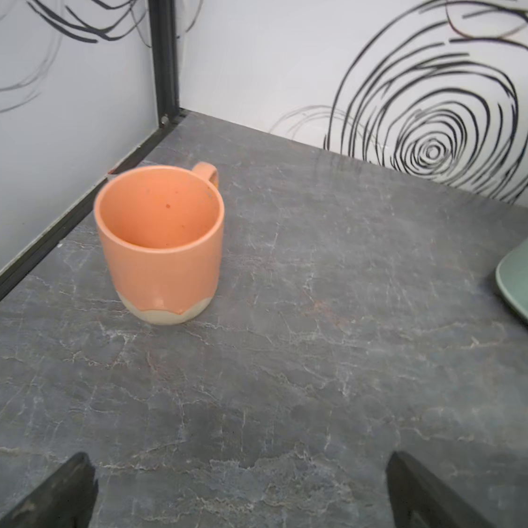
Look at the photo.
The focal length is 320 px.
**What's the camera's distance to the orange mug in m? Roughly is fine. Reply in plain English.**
The range from the camera to the orange mug is 0.26 meters.

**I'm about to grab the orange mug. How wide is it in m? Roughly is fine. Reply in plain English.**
The physical width of the orange mug comes out to 0.08 meters.

